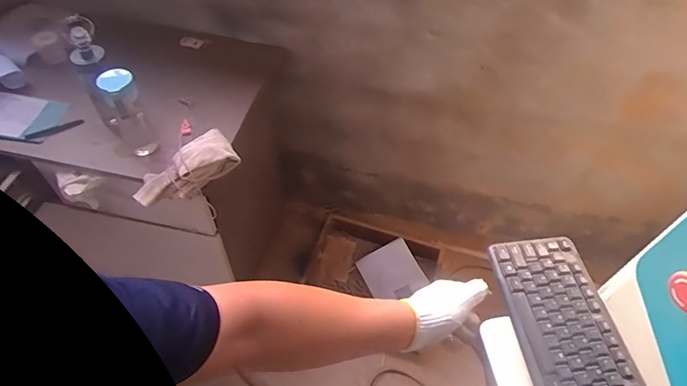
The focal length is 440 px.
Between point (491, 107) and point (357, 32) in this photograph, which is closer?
point (357, 32)

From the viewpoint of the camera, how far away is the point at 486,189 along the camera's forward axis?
1.596 metres

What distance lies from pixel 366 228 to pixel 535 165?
26.09 inches

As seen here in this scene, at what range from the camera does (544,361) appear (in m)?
0.545

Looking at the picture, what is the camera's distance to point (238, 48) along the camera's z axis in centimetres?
132.7

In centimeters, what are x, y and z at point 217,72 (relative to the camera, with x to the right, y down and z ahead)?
(-37.0, -35.3, 129.3)

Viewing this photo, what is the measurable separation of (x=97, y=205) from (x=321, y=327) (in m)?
0.825

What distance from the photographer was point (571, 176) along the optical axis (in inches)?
57.64

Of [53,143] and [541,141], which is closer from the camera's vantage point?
[53,143]

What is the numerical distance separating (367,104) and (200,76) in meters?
0.521

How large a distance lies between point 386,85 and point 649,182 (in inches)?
34.23

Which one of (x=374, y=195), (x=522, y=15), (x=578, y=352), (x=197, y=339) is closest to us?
(x=197, y=339)

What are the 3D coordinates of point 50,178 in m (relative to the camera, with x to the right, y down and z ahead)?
(-0.666, -0.032, 1.003)

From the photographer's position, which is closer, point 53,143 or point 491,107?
point 53,143

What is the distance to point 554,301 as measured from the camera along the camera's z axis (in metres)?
0.595

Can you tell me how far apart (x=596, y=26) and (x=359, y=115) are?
70.3cm

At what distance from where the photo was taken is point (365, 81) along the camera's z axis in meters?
1.363

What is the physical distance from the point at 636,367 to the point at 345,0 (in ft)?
3.385

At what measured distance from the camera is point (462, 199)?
1.644m

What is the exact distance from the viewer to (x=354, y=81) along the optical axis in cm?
137.1

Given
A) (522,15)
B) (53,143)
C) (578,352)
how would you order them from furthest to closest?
(522,15) > (53,143) > (578,352)

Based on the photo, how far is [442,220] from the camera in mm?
1707

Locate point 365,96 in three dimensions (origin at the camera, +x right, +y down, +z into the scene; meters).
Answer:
(0.069, -0.310, 1.409)
